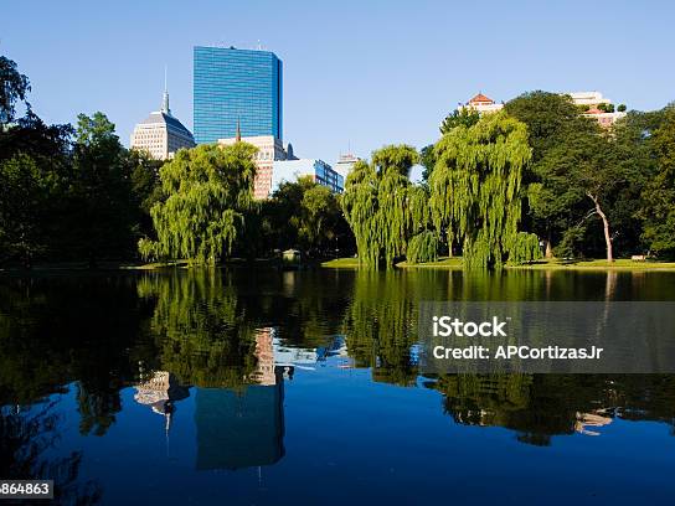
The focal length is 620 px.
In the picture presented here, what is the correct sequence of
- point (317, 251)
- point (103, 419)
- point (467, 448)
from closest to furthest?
point (467, 448) → point (103, 419) → point (317, 251)

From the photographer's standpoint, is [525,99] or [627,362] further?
[525,99]

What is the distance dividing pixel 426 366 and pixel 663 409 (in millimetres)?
3804

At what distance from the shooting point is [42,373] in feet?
33.5

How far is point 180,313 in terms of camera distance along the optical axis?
18.6 meters

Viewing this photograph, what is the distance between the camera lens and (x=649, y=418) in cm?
741

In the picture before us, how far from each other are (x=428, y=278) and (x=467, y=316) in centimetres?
1723

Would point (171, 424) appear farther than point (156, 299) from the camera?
No

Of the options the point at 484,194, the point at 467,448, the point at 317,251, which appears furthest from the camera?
the point at 317,251

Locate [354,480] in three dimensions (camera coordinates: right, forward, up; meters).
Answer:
(0.15, 5.65, -2.07)

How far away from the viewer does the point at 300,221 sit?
67906 mm

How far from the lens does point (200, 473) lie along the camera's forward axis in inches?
233

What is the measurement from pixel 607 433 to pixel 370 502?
322 centimetres

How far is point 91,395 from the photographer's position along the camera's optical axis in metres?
8.88

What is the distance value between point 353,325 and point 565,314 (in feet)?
20.1

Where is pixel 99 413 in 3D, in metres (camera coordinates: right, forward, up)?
(-3.01, 7.94, -2.04)

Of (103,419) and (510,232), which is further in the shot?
(510,232)

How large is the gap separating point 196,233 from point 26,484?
46.6 m

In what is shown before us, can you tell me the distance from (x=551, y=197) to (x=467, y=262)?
13024 millimetres

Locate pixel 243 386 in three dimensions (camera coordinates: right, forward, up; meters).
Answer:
(-1.39, 9.26, -1.98)

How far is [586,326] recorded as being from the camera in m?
14.7

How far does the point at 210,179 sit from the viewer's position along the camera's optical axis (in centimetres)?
5681

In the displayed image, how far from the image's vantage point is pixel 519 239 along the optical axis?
42.9m
